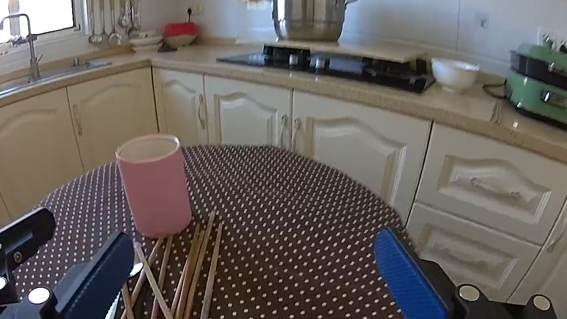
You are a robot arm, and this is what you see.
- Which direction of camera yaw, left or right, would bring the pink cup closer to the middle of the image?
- Left
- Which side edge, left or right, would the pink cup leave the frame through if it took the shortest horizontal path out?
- Left
